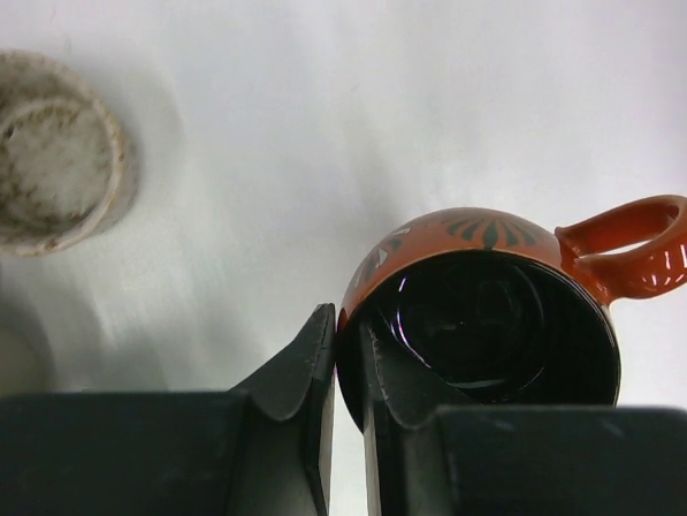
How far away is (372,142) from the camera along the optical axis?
0.22 metres

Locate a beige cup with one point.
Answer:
(46, 149)

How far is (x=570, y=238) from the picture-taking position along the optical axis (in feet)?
0.42

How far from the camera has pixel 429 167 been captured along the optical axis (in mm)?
224

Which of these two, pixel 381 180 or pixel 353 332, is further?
pixel 381 180

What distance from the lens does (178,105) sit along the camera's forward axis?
8.01 inches

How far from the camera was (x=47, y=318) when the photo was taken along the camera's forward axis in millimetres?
203

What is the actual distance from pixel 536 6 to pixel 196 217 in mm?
199

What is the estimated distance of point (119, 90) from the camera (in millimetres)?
199

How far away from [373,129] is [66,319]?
0.17 meters

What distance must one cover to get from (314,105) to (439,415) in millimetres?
195

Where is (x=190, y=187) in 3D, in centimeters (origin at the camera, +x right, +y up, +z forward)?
(-7.1, 3.3, 20.7)

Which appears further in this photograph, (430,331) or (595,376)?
(430,331)

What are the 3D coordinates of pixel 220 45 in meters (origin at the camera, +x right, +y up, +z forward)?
(-0.056, 0.097, 0.204)

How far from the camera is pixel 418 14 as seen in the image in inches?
8.51

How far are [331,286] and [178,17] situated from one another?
0.462 feet

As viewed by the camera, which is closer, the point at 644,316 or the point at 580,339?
the point at 580,339

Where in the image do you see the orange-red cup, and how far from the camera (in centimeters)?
[490,317], 15.3 centimeters

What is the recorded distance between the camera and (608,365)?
0.12 m
